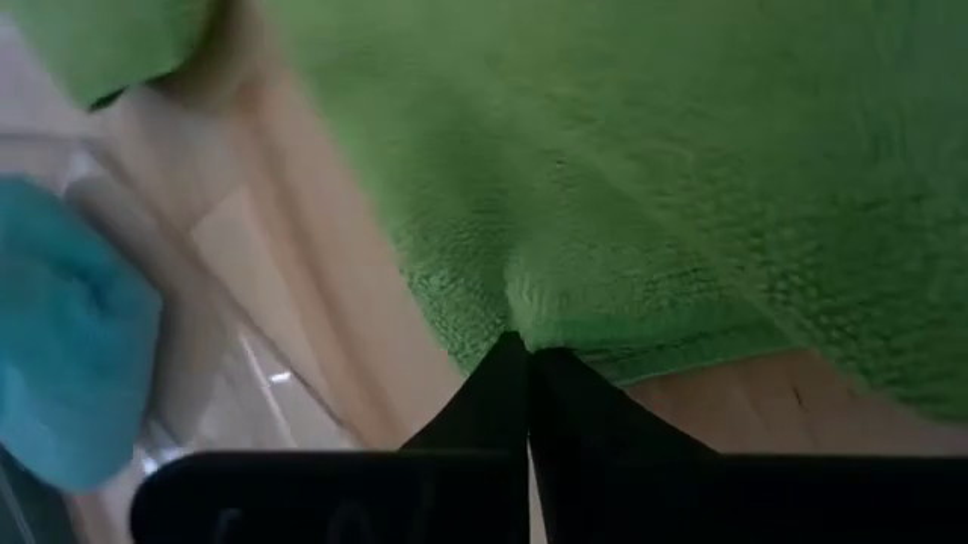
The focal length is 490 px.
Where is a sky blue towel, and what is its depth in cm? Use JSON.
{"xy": [79, 301], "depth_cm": 17.7}
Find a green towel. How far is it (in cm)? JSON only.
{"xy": [663, 173], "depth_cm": 9.3}
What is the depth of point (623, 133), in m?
0.095
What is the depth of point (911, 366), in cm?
8.0
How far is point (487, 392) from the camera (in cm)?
7.5
